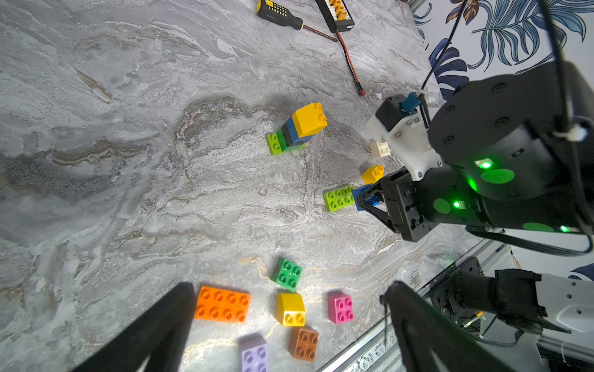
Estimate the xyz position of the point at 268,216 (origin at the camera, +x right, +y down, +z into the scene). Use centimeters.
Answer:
(-3.7, 5.7, 31.2)

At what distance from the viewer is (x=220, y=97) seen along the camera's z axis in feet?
1.05

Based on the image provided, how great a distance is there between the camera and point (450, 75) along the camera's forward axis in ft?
2.20

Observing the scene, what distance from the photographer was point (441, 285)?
1.413 feet

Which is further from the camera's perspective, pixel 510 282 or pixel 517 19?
pixel 517 19

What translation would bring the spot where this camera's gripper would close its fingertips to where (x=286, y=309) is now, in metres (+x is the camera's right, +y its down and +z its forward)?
(-0.009, 0.112, 0.175)

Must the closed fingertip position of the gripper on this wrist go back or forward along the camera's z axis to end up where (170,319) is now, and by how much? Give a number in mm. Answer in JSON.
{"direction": "back", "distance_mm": 17}

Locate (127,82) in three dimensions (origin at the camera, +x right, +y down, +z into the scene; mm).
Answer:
(-214, -113, 269)

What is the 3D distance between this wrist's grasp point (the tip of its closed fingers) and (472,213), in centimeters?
19.0

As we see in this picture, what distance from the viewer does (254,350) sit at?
0.25 metres

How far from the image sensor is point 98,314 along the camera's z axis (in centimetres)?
21.2

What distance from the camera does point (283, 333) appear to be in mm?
286

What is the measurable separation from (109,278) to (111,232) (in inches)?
1.80

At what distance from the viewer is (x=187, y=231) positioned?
0.26 meters

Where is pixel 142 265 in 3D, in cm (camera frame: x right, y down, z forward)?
(-17.0, 9.6, 23.6)

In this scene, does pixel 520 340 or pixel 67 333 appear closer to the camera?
pixel 67 333

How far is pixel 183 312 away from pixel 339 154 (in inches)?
13.95

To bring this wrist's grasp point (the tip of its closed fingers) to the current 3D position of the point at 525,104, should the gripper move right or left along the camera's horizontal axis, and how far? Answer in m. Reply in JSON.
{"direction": "right", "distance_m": 0.142}

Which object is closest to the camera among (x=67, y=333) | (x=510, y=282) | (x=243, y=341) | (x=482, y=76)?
(x=67, y=333)

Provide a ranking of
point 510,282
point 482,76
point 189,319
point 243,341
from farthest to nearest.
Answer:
1. point 482,76
2. point 510,282
3. point 243,341
4. point 189,319

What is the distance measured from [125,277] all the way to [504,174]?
348 millimetres

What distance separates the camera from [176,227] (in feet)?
0.85

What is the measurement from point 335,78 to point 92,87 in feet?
1.30

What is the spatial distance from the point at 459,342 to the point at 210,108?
1.095 ft

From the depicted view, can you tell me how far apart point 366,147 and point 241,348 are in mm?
381

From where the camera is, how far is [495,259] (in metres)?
0.57
